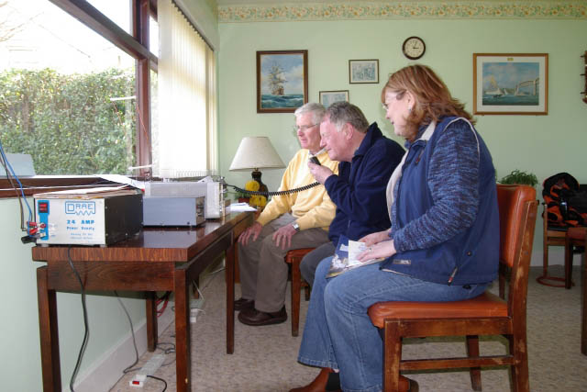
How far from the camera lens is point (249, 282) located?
103 inches

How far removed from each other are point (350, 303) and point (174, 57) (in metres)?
2.19

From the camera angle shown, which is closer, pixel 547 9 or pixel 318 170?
pixel 318 170

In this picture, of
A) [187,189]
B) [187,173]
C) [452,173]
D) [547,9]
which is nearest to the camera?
[452,173]

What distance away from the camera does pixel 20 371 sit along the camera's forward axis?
3.94 ft

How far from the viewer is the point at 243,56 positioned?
3996 millimetres

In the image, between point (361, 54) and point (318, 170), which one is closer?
point (318, 170)

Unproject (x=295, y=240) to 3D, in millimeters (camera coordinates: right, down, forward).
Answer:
(13, 248, 2312)

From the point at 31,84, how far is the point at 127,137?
0.80 metres

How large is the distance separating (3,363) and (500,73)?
4.30 m

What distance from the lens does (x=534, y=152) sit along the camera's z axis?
404cm

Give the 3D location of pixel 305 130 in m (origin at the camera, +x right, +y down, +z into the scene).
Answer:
(0.07, -0.38, 2.37)

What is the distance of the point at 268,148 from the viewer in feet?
11.8

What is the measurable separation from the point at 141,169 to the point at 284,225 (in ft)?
3.01

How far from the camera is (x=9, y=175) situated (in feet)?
3.80

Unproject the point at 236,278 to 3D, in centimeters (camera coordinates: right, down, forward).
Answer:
(-47, 68, 340)

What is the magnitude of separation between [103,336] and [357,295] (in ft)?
3.60

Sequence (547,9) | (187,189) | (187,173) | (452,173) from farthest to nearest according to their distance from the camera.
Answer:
1. (547,9)
2. (187,173)
3. (187,189)
4. (452,173)

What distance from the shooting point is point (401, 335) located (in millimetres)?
1143

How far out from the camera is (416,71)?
4.14 ft

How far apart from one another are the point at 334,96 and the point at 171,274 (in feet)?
10.6

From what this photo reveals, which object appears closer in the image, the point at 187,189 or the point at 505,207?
the point at 505,207

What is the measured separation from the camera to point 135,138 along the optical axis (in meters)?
2.39
